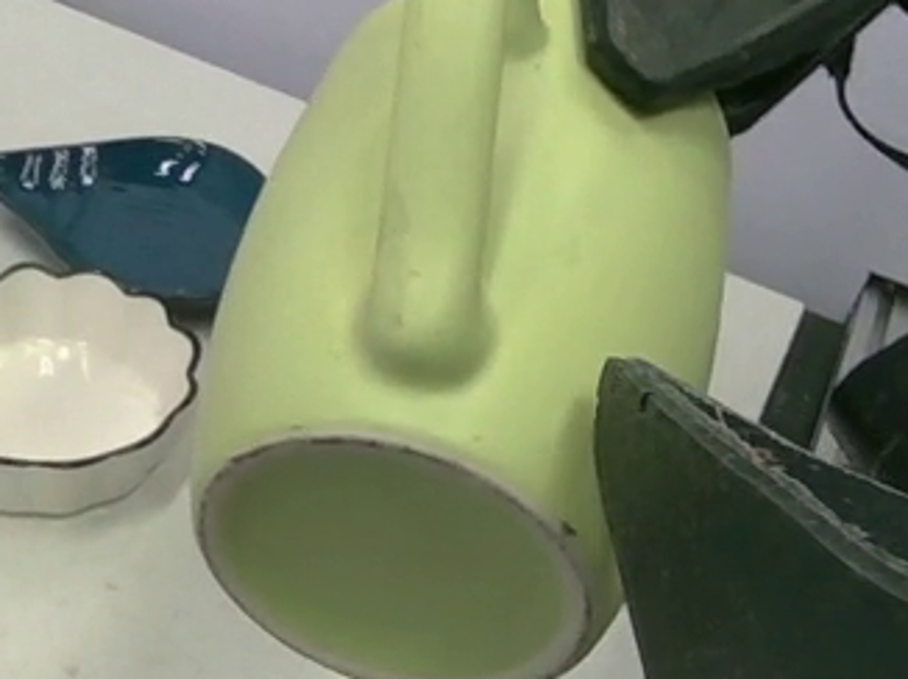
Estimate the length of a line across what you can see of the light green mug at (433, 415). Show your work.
Actual size ~ 10.7 cm
Opposite edges: (336, 670), (581, 30)
Apparent size = sqrt((581 - 336)**2 + (670 - 30)**2) = 685 px
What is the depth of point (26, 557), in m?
0.512
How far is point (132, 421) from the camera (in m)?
0.577
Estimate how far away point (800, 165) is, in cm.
77.1
